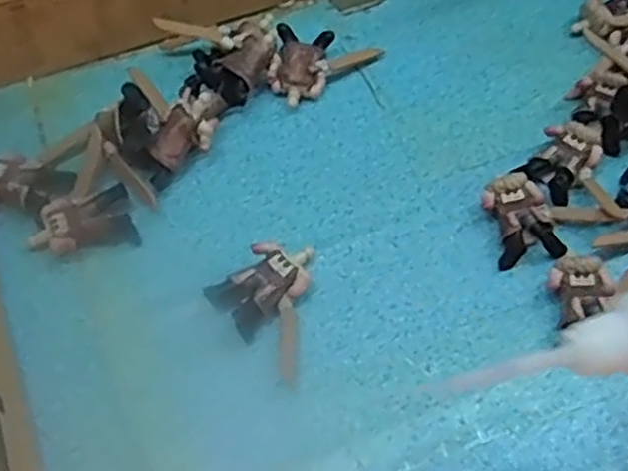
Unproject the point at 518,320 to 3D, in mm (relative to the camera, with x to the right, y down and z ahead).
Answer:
(110, 46, 382)

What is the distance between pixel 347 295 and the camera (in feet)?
1.29

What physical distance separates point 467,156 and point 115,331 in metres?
0.23

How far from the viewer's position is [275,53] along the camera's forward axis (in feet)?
1.55

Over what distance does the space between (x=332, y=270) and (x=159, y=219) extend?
0.11 metres

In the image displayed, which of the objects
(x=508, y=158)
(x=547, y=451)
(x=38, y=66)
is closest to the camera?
(x=547, y=451)

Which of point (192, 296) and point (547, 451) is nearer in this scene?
point (547, 451)

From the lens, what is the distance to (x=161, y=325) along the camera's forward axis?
0.39 metres

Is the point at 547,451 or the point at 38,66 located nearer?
the point at 547,451

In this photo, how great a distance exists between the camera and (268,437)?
0.35 m

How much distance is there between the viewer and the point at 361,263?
1.327 feet

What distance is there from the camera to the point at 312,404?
35.9cm

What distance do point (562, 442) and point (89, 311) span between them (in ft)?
0.83

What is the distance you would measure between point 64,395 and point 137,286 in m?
0.07

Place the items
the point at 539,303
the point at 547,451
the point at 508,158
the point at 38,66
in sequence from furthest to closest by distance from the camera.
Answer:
the point at 38,66, the point at 508,158, the point at 539,303, the point at 547,451

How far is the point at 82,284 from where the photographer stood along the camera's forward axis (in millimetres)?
402

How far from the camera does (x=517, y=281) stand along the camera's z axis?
39.5cm

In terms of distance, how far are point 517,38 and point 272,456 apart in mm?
338

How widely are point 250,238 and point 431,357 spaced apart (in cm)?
12.4

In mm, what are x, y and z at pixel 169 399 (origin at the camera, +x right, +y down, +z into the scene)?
(-73, 83, 366)

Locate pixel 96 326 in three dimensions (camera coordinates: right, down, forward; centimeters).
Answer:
(-11.7, 4.9, 38.8)

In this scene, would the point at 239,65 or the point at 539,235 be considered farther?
the point at 239,65

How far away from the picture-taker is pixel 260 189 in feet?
1.43
